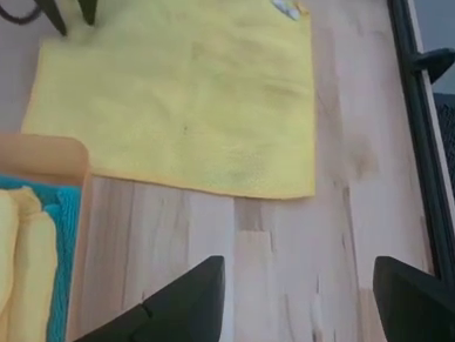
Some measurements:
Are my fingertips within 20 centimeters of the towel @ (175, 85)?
nope
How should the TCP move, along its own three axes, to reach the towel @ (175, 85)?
left 10.9 centimeters, then up 3.1 centimeters, then forward 34.2 centimeters
